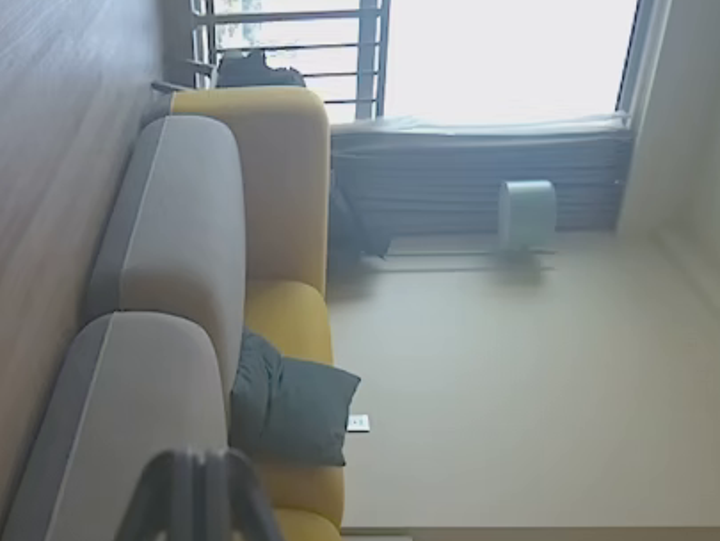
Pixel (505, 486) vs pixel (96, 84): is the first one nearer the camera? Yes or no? no
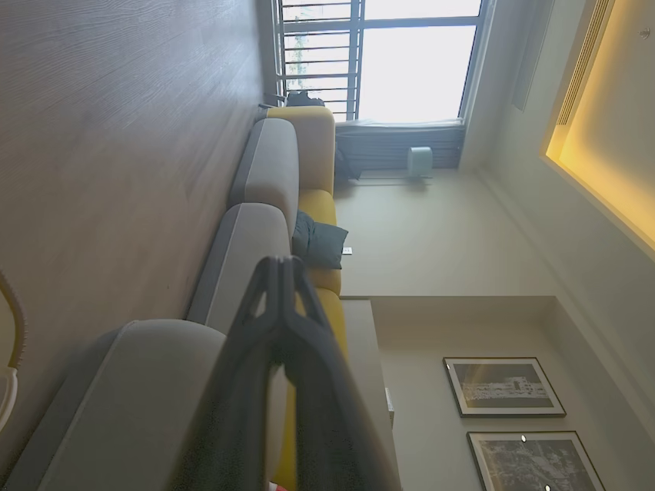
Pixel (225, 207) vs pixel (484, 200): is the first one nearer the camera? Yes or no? yes
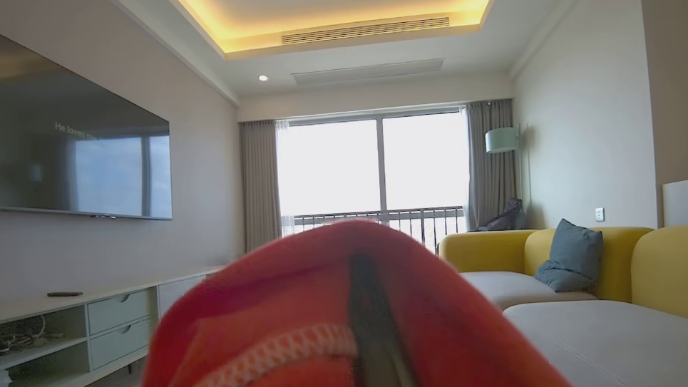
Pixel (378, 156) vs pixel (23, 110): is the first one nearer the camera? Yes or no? no
